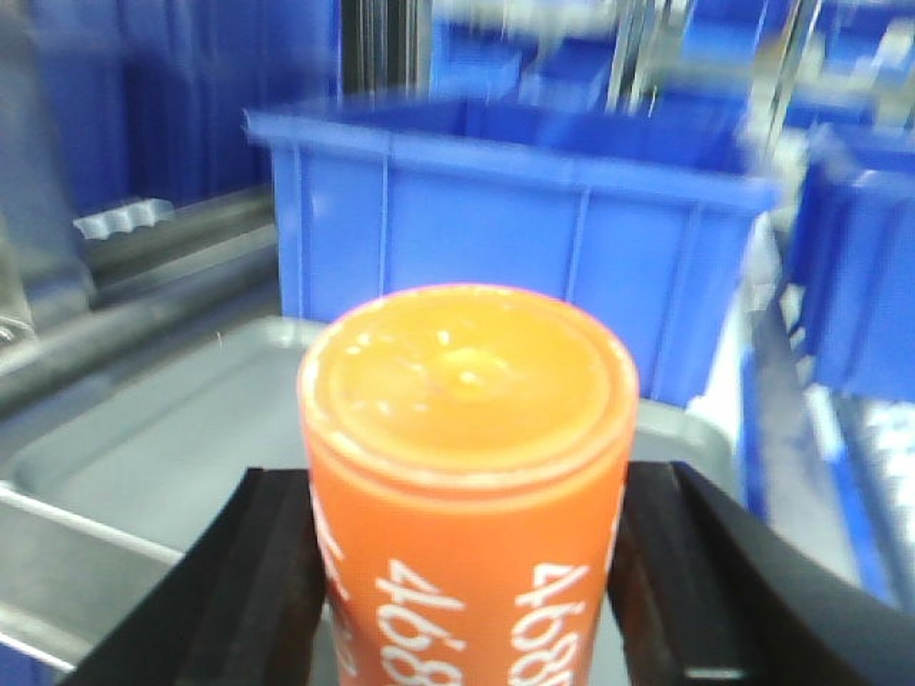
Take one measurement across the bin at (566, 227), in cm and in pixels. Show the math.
True size ≈ 32.4 cm
Opposite edges: (272, 160), (740, 268)
Apparent size = √((740 − 272)² + (268 − 160)²) = 480 px
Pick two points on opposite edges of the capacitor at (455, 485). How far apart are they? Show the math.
True size ≈ 3.9 cm
Opposite edges: (310, 485), (624, 485)
Apparent size = 624 − 310 = 314 px
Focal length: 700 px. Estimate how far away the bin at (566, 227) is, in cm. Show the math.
Distance from the camera = focal length × true size ÷ apparent size = 700 × 32.4 ÷ 480 = 47.2 cm
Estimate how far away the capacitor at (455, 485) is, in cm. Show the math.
Distance from the camera = focal length × true size ÷ apparent size = 700 × 3.9 ÷ 314 = 8.7 cm
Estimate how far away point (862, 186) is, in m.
0.510
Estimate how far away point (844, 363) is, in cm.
57.1
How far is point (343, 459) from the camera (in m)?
0.080
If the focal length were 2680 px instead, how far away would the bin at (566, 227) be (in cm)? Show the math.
Distance from the camera = focal length × true size ÷ apparent size = 2680 × 32.4 ÷ 480 = 180.9 cm
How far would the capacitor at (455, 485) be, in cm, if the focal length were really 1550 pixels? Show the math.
Distance from the camera = focal length × true size ÷ apparent size = 1550 × 3.9 ÷ 314 = 19.3 cm
